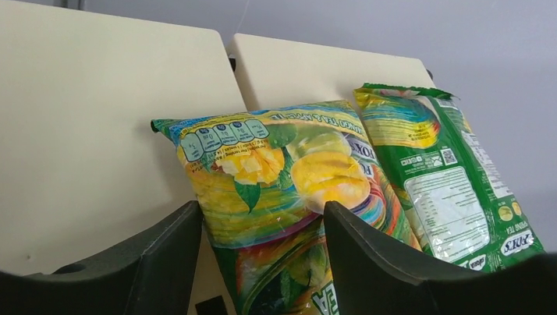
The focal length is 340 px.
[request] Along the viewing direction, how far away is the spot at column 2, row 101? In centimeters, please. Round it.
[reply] That's 13 centimetres.
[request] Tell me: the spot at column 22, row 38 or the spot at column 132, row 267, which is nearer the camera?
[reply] The nearer one is the spot at column 132, row 267.
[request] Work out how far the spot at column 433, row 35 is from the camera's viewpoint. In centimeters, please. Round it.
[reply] The spot at column 433, row 35 sits about 46 centimetres away.
